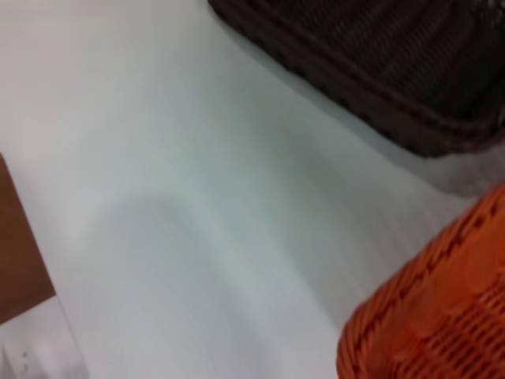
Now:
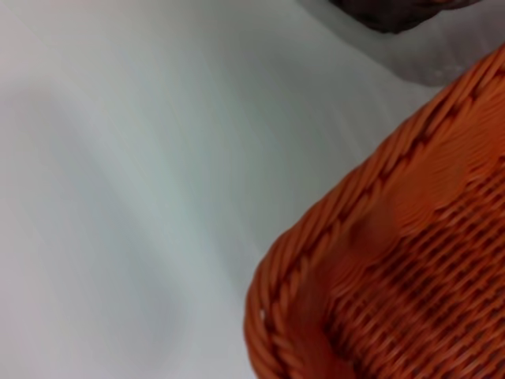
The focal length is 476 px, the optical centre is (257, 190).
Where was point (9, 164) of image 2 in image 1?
[146, 254]
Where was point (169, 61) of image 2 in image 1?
[262, 179]
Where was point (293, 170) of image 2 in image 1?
[358, 261]
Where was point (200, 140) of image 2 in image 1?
[285, 237]
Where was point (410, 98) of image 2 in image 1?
[449, 206]
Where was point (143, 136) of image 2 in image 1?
[243, 233]
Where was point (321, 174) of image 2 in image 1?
[380, 265]
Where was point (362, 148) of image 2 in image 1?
[412, 245]
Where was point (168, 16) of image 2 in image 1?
[261, 146]
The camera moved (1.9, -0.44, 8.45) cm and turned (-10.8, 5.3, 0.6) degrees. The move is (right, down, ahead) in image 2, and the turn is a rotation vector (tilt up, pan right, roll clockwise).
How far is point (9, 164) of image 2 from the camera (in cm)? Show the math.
Same point in image 1: (146, 254)
Lens distortion: small
With the camera's turn undone = (146, 254) rotated by (10.8, -5.3, -0.6) degrees = (100, 166)
Shift in x = 100 - 9 = 91 px
Pixels from centre = 100 - 257 = -157 px
Depth = (focal length * move right - pixels from centre * move ahead) / shift = (476 * 1.9 - (-157) * 8.45) / 91 = (904.4 - (-1326.65)) / 91 = 2231.05 / 91 = 24.5 cm
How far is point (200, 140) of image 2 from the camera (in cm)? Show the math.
Same point in image 1: (285, 237)
Lens distortion: small
With the camera's turn undone = (285, 237) rotated by (10.8, -5.3, -0.6) degrees = (241, 147)
Shift in x = 241 - 200 = 41 px
Pixels from centre = 241 - 257 = -16 px
Depth = (focal length * move right - pixels from centre * move ahead) / shift = (476 * 1.9 - (-16) * 8.45) / 41 = (904.4 - (-135.2)) / 41 = 1039.6 / 41 = 25.4 cm
